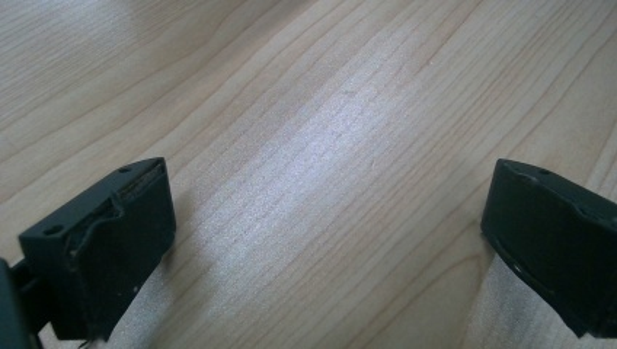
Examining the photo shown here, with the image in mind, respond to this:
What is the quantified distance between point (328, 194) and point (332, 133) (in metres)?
0.023

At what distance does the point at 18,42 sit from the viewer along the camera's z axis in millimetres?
123

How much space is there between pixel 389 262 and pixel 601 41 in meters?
0.134

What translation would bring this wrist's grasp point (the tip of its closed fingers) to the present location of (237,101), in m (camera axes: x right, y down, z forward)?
(-0.036, -0.029, 0.004)

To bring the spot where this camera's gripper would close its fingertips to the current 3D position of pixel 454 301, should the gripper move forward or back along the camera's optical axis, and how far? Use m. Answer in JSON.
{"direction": "back", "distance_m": 0.019}

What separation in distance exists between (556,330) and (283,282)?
80 mm

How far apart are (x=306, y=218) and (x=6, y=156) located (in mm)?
102

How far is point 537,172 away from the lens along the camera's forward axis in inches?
2.95

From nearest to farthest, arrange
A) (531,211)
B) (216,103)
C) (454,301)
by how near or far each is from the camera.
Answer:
1. (531,211)
2. (454,301)
3. (216,103)

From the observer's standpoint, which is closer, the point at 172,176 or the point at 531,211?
the point at 531,211

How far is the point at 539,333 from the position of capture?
0.090m

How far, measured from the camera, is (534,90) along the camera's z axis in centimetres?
12.2

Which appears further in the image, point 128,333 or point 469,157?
point 469,157

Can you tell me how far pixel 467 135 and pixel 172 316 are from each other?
113 mm

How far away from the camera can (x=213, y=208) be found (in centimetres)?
10.0

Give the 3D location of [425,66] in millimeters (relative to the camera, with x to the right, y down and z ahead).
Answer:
(46, -43, 125)

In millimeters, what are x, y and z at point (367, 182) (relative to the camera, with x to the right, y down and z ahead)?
(20, 3, 106)

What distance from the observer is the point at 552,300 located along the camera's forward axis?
0.069 metres

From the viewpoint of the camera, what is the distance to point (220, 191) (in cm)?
10.3

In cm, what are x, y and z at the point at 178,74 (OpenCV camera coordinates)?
(-5.0, -3.8, 12.0)

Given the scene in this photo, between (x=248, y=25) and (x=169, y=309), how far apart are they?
109mm

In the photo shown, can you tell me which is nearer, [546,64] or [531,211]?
[531,211]

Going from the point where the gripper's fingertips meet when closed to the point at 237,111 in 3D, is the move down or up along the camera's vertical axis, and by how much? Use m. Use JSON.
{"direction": "up", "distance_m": 0.025}

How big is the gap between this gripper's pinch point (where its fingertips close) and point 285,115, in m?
0.030

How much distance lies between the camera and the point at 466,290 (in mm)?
94

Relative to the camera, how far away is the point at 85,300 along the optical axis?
0.057 m

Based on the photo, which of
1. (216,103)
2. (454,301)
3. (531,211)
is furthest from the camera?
(216,103)
